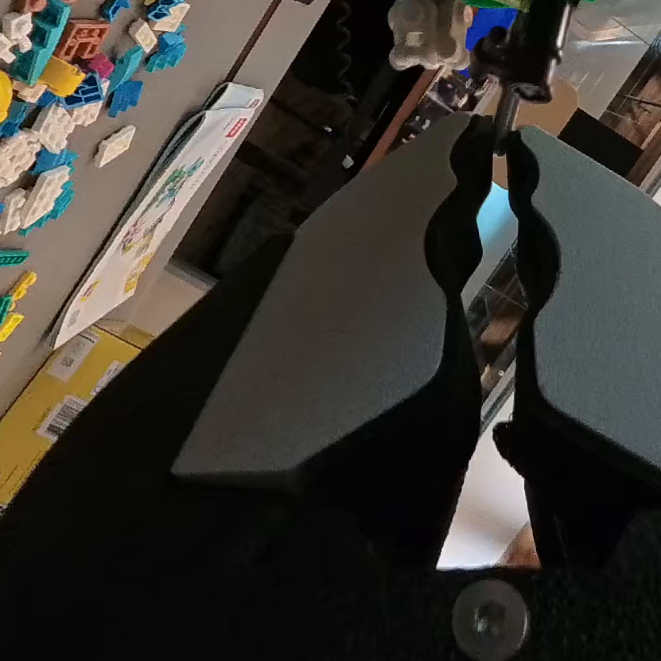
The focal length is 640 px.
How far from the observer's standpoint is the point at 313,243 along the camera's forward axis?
0.096m

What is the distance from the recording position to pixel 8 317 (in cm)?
41.3

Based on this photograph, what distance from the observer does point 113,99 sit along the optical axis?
1.080 feet

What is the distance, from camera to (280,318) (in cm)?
8.6

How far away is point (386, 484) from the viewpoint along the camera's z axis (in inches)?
2.91

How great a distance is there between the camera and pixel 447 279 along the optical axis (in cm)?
8.9

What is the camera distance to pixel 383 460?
72 mm

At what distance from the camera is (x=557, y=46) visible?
9.0cm

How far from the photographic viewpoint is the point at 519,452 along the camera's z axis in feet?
0.262

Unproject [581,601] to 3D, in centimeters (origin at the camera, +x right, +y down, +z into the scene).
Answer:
(2.0, 2.1, 5.3)
